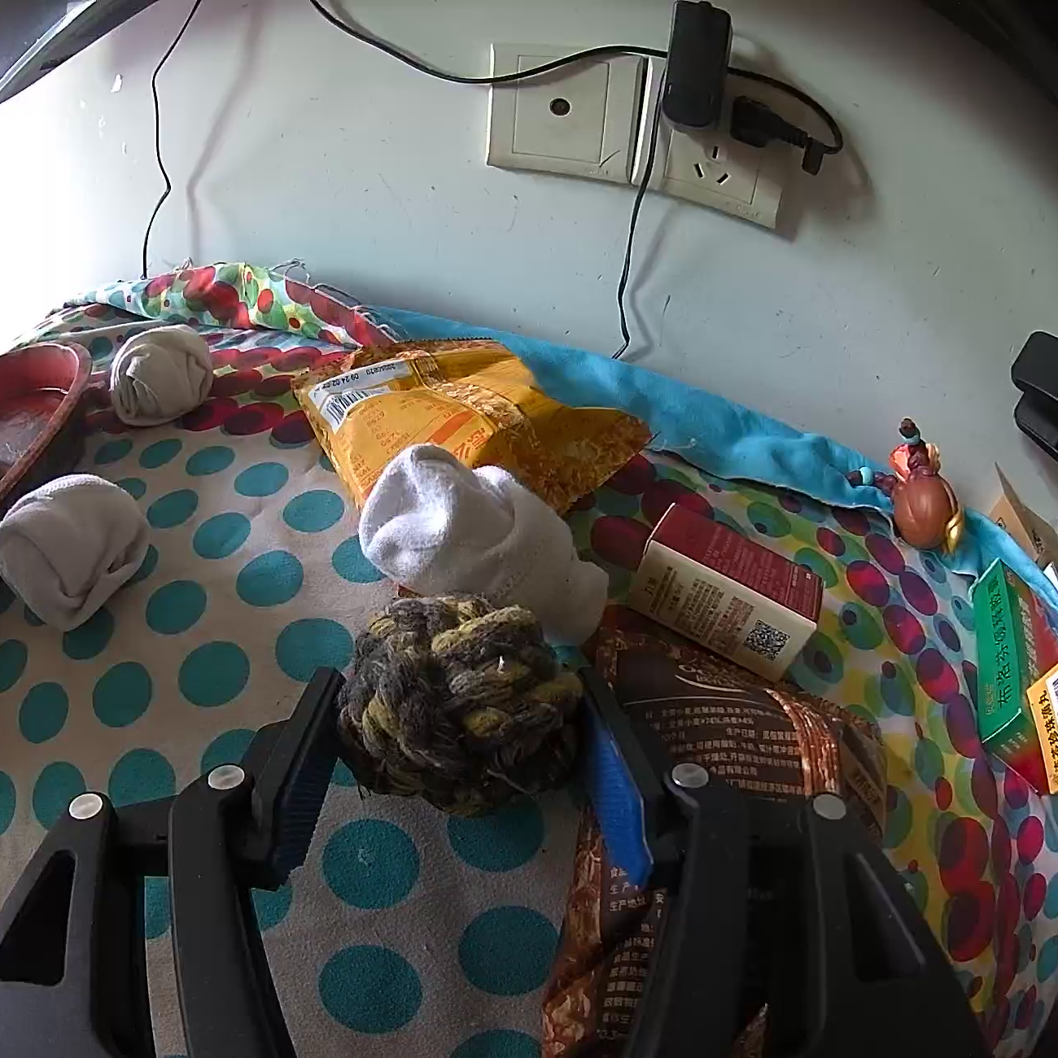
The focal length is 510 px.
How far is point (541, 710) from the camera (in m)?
0.09
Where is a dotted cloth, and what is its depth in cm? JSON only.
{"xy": [215, 676], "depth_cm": 13.5}
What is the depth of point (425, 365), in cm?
21.6
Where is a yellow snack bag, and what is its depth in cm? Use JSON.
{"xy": [459, 415], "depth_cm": 16.6}
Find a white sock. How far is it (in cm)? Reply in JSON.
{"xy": [467, 537], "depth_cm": 11.6}
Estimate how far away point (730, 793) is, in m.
0.07
